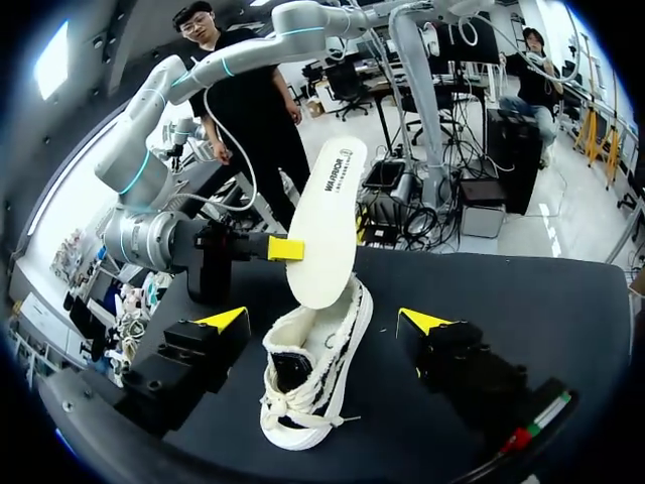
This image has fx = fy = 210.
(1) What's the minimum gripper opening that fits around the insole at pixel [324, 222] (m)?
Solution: 0.074 meters
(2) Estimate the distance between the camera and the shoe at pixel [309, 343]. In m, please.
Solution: 0.277 meters
